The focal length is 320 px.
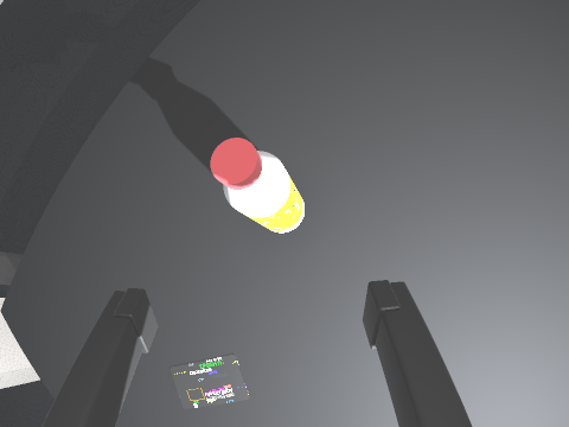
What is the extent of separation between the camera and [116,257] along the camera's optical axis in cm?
36.5

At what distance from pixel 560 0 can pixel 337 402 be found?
691 mm

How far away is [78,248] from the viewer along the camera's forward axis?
0.380m

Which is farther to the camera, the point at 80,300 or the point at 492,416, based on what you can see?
the point at 80,300

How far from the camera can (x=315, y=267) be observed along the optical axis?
32.0cm

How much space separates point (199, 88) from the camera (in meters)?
0.388

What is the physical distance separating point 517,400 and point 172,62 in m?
0.616

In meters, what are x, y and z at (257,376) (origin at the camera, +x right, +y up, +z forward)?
(-0.027, -0.172, 0.308)

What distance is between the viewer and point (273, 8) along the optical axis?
1.292 feet

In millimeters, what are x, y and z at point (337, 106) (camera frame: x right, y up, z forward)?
(60, 121, 348)

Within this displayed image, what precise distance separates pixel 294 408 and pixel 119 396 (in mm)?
271

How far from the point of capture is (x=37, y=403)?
1084 mm

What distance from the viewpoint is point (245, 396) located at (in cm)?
30.5

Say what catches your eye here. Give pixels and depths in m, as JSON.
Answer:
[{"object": "bottle", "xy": [257, 185], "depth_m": 0.206}, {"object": "card", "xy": [210, 382], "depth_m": 0.315}]

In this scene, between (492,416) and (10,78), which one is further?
(10,78)

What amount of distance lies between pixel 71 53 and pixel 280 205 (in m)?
1.991

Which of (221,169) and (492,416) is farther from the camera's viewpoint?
(492,416)

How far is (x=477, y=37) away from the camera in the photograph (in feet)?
1.086
